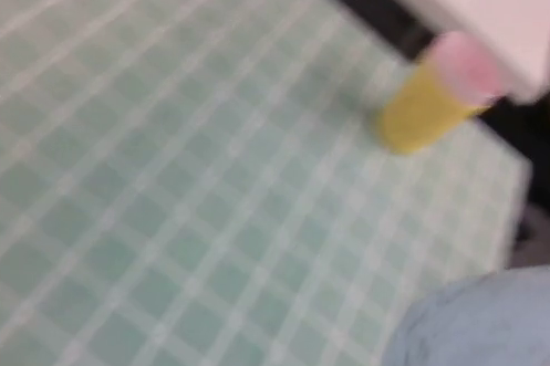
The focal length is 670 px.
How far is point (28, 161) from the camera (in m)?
0.465
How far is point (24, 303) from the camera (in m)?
0.408
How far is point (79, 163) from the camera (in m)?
0.487
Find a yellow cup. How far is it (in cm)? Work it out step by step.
Position in the image: (453, 84)
Endpoints: (411, 74), (459, 122)
Size in the image = √((459 − 411)² + (122 − 74)²) = 68 px
True size ≈ 6.2 cm
Depth = focal length × true size / size in the image = 670 × 6.2 / 68 = 61.1 cm
